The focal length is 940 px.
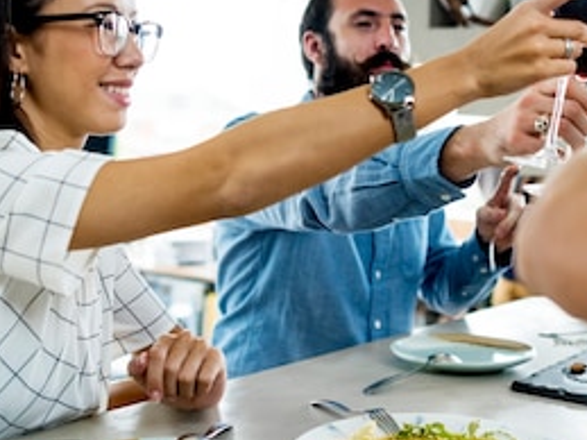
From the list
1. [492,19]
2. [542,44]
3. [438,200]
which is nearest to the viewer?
[542,44]

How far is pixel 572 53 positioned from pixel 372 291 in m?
1.40

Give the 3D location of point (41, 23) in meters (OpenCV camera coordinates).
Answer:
(-0.38, -0.30, 1.45)

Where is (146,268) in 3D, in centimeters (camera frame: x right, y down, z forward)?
(-74, 24, 493)

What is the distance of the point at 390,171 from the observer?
1787 mm

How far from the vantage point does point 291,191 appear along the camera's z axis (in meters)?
1.14

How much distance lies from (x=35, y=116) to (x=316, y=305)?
1.00 metres

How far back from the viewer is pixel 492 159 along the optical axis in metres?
1.66

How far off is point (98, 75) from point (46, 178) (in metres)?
0.36

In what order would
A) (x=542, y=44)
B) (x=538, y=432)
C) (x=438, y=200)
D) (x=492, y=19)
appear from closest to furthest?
1. (x=542, y=44)
2. (x=538, y=432)
3. (x=438, y=200)
4. (x=492, y=19)

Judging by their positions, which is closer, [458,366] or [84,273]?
[84,273]

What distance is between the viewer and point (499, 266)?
2223mm

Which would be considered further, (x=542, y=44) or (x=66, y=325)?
(x=66, y=325)

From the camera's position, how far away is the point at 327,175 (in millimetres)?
1132

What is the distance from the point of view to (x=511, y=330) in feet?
6.08

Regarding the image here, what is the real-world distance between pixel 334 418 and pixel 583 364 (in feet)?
1.55

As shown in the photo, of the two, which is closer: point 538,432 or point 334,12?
point 538,432

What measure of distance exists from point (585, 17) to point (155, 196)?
541 mm

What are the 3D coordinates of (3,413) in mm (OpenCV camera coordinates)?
(-361, 241, 1254)

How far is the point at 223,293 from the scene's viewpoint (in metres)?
2.46

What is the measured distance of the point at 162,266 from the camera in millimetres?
5032

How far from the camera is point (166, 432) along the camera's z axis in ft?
4.02

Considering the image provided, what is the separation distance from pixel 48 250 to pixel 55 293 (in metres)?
0.16
